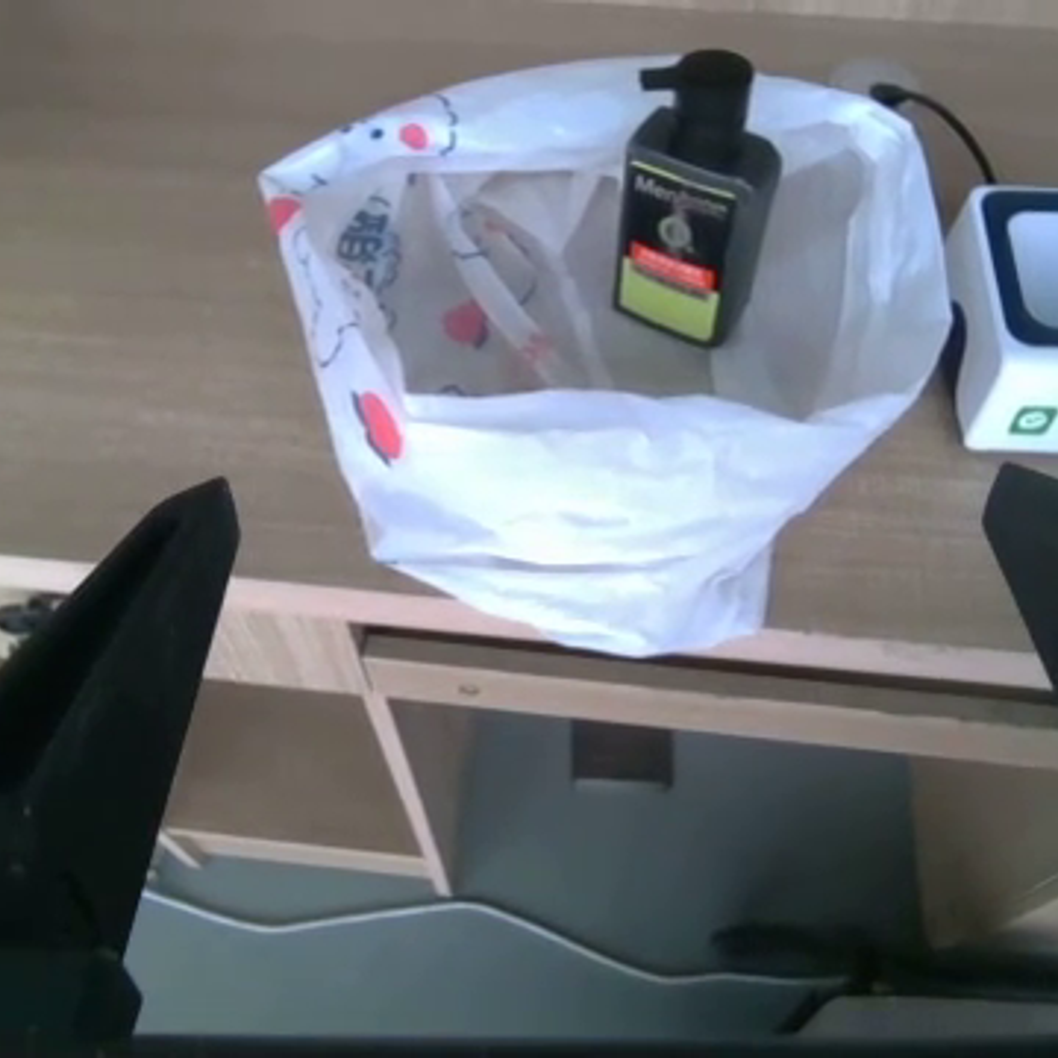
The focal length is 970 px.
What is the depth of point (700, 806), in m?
1.089
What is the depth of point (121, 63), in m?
0.633
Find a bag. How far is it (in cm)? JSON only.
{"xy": [586, 459], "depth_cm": 34.0}
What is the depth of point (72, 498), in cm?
44.2
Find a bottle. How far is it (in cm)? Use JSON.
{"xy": [703, 166], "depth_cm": 41.1}
